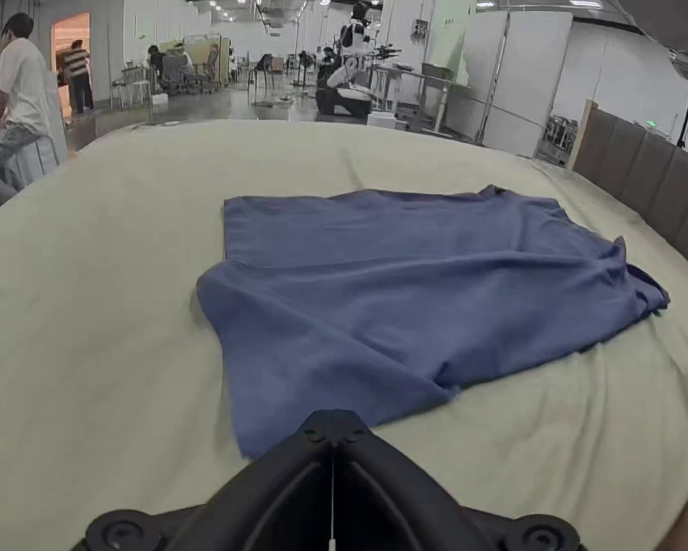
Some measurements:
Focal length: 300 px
(1) What's the range from the camera to the shirt at (405,304)? (in cm) No need to be exact.
Solution: 26cm.
(2) Okay, how far behind the surface at (383,191) does the surface at (442,42) sit? (in cm) No need to be exact.
Solution: 276cm.
(3) How far does the camera sit from the surface at (542,360)? (in cm) No need to be exact.
Solution: 22cm.
(4) I want to know how far the surface at (217,373) is from the camera. (in cm) No need to be exact.
Solution: 18cm.
